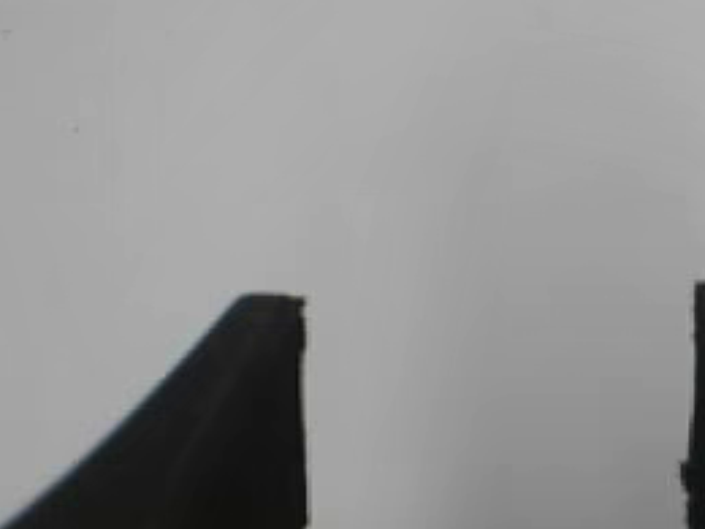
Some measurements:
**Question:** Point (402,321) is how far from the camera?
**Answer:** 15.2 inches

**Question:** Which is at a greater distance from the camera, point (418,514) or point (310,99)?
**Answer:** point (310,99)

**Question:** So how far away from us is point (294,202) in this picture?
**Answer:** 16.0 inches

